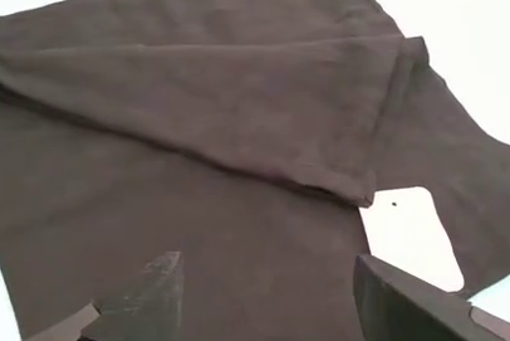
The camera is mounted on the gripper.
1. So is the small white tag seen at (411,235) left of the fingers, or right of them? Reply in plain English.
It's right for the small white tag seen at (411,235).
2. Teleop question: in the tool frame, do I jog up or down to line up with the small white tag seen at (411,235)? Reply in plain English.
For pointing at the small white tag seen at (411,235), the required vertical shift in the gripper's own frame is down.
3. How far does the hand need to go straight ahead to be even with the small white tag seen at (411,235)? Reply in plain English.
0.076 m along the approach axis.
